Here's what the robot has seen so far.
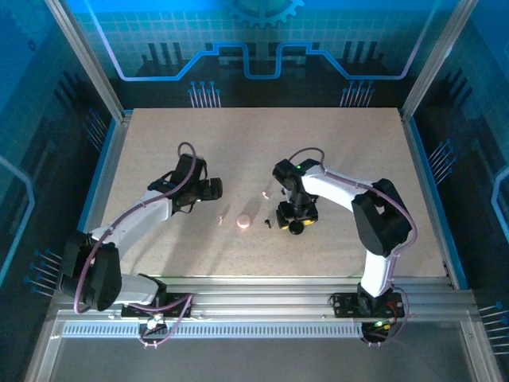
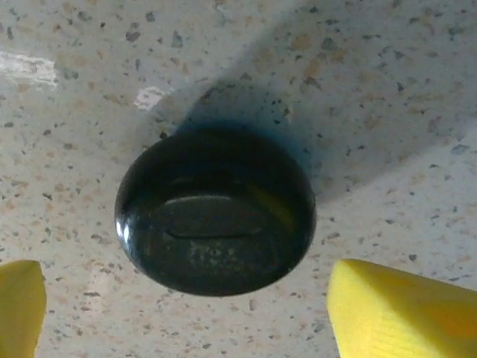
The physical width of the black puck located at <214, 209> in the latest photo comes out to 4.7 centimetres.
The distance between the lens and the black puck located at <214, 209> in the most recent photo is 9.4 centimetres.
